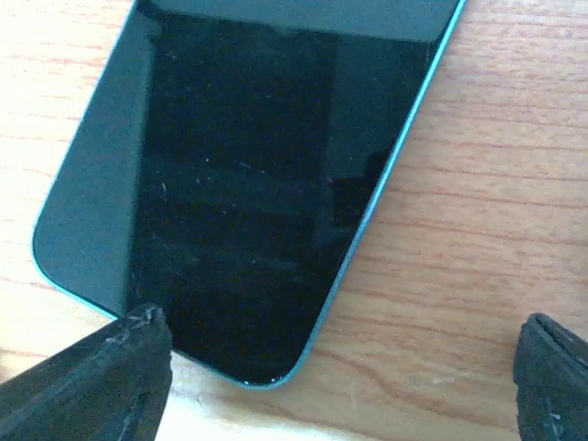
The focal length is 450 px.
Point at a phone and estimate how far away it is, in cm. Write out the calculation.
Pixel: (231, 155)
Edge pixels: (122, 33), (396, 155)
Size in pixels = sqrt((396 - 122)^2 + (155 - 33)^2) = 300 px
True size ≈ 7.2 cm
Depth = focal length * true size / size in pixels = 450 * 7.2 / 300 = 10.8 cm
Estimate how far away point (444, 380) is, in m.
0.100
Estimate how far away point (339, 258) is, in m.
0.098
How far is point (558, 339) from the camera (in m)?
0.080
